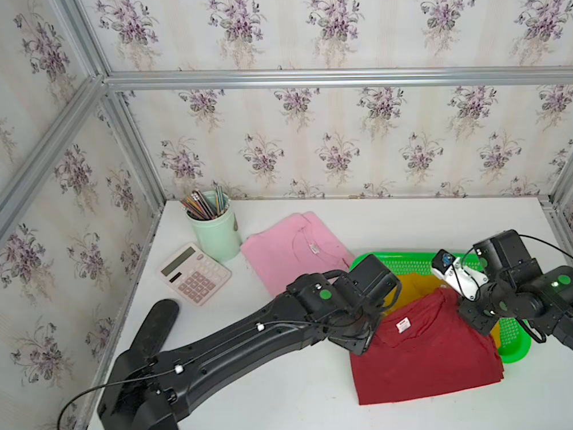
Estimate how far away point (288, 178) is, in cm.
122.9
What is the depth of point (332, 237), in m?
1.147
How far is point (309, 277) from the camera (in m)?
0.557
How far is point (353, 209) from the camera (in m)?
1.232
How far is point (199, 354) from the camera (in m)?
0.454
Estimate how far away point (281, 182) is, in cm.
123.0
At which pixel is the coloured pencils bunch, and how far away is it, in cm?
(198, 206), 102.5 cm
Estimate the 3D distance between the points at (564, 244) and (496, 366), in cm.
53.0
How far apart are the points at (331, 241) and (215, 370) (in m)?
0.703
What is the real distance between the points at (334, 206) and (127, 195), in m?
0.565
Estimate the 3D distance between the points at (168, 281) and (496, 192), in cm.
95.6
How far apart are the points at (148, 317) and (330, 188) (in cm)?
59.7
